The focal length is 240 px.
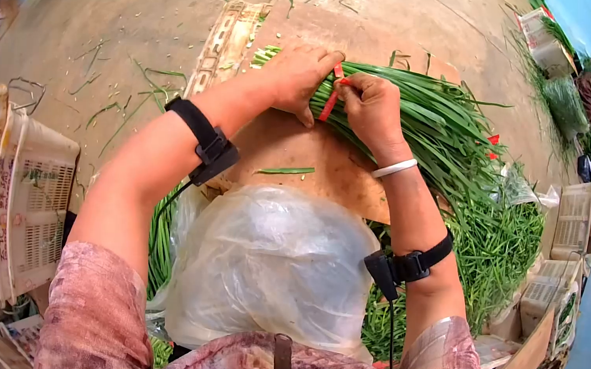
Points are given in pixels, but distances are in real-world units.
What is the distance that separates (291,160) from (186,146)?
19.7cm

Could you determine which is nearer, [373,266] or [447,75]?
[373,266]

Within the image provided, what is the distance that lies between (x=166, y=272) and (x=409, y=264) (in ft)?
1.72

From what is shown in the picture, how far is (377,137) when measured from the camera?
0.25 metres

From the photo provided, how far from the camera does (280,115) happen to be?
1.245ft

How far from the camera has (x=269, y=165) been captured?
1.242 ft

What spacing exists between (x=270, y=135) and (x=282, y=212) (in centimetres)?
13.5

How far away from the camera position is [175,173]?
0.21 m

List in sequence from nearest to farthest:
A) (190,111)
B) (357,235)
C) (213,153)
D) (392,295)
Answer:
(190,111) < (213,153) < (392,295) < (357,235)

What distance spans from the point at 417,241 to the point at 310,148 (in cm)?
21.8

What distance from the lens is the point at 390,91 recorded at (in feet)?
0.78

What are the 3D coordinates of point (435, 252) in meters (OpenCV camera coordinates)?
(0.166, 0.081, 0.242)

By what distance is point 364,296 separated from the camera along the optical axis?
1.108 ft

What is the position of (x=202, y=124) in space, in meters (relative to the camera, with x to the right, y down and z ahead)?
(-0.093, -0.060, 0.223)

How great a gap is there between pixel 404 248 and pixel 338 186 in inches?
6.18

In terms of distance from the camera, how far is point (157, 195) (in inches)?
7.80

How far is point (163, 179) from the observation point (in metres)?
0.20

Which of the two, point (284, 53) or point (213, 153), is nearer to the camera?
point (213, 153)

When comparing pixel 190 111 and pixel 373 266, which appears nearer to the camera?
pixel 190 111

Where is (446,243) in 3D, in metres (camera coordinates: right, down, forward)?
(0.181, 0.070, 0.241)

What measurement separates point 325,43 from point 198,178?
13.31 inches

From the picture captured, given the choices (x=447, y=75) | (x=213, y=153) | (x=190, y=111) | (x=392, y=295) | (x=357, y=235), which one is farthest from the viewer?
(x=447, y=75)

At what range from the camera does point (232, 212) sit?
1.065 ft
